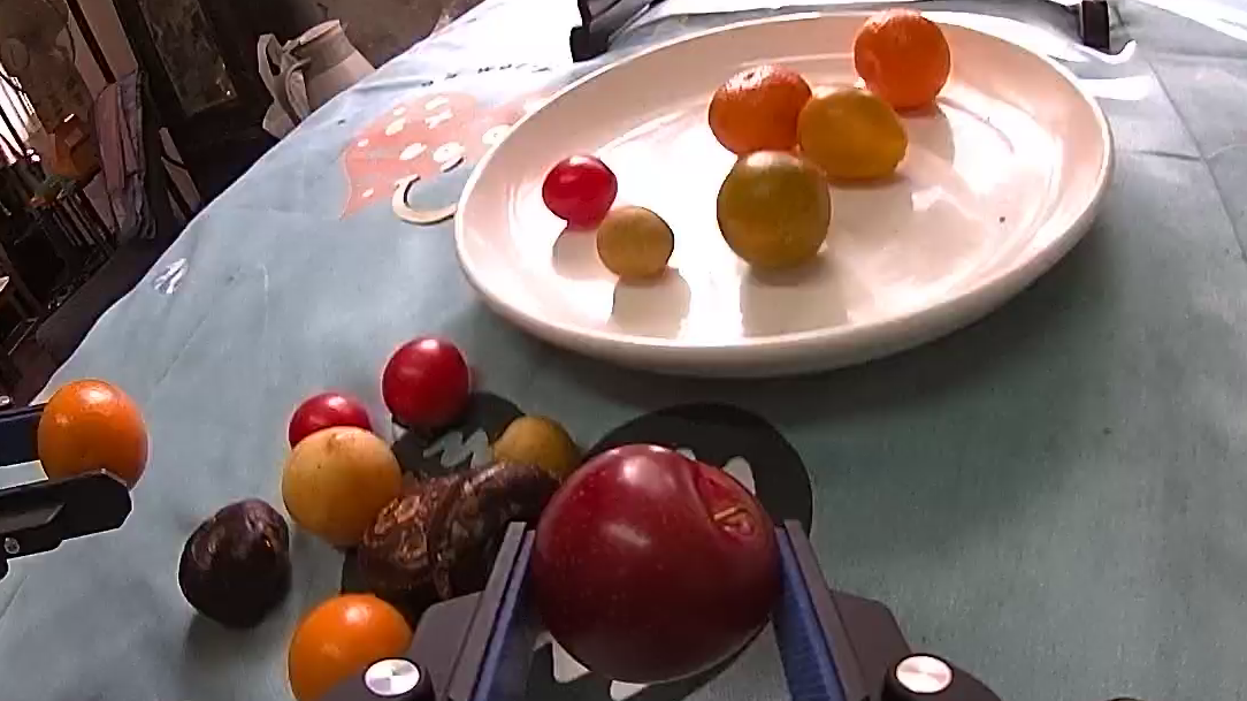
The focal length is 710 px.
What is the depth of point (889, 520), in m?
0.165
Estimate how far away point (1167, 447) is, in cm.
14.9
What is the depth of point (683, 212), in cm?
27.8
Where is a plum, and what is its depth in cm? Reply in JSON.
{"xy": [653, 563], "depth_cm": 9.7}
